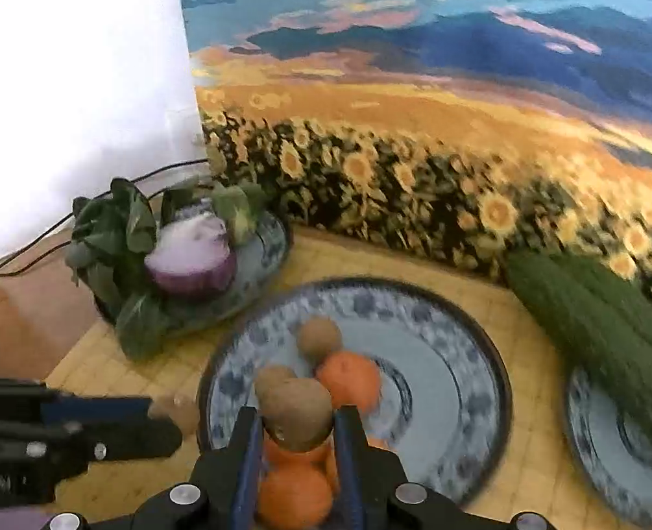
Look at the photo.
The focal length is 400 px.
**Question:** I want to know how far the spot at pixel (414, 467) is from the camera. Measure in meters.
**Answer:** 0.182 m

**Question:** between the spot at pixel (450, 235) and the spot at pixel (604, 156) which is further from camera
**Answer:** the spot at pixel (450, 235)

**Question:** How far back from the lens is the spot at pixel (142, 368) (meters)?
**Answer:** 0.253 m

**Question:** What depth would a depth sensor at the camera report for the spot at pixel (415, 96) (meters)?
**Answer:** 0.248 m

